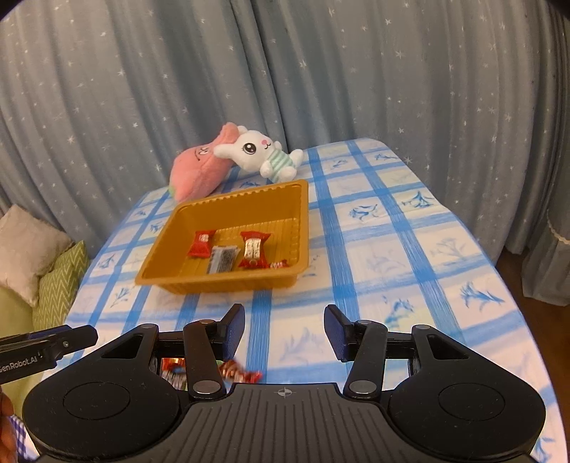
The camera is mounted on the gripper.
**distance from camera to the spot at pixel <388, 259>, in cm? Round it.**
37 cm

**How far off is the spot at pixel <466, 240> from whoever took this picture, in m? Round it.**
0.35 m

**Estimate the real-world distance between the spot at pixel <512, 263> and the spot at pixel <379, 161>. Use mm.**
1161 mm

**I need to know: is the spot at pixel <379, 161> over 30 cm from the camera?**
yes

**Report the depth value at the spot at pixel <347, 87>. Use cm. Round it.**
71 cm

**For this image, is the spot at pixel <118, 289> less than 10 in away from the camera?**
no

